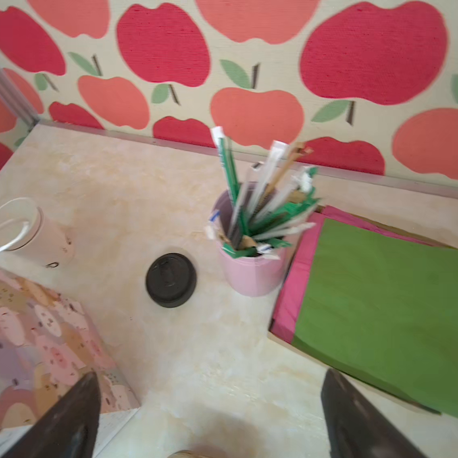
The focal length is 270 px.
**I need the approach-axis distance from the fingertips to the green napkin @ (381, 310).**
225 mm

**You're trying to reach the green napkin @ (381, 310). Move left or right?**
right

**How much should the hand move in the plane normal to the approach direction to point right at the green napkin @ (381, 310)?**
right: 233 mm and down: 164 mm

